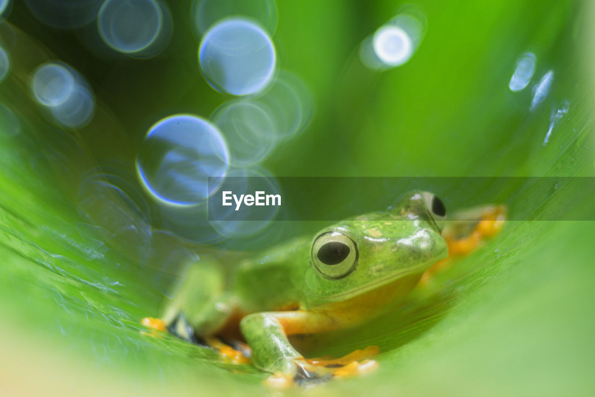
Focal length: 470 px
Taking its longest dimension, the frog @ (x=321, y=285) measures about 65 millimeters.
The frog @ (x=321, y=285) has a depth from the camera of 80 millimeters.
